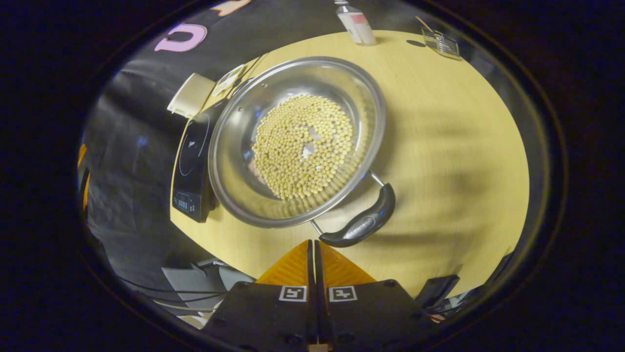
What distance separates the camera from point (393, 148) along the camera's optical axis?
0.593 feet

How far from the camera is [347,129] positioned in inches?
8.14

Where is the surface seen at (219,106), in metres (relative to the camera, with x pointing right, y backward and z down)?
(-0.240, -0.308, -0.212)

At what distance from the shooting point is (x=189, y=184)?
0.30 m

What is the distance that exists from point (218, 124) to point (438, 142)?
1.142 feet

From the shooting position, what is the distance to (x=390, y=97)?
0.19m

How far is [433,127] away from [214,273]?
136.5 cm

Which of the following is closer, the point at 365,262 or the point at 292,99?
the point at 365,262

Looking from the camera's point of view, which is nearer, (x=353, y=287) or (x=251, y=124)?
(x=353, y=287)

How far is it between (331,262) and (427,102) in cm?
26.6

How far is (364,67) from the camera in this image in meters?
0.22

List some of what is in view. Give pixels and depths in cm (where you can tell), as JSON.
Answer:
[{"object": "wooden table", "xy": [454, 146]}, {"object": "black curved handle", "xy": [361, 226]}, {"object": "black induction cooktop", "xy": [190, 162], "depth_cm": 31.9}]

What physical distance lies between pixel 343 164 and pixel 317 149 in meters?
0.05

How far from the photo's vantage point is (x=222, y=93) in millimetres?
438

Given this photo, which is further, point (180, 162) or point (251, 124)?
point (180, 162)

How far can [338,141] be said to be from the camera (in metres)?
0.21

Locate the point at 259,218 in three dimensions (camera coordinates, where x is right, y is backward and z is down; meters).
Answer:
(-0.062, -0.169, 0.051)

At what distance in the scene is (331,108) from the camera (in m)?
0.22
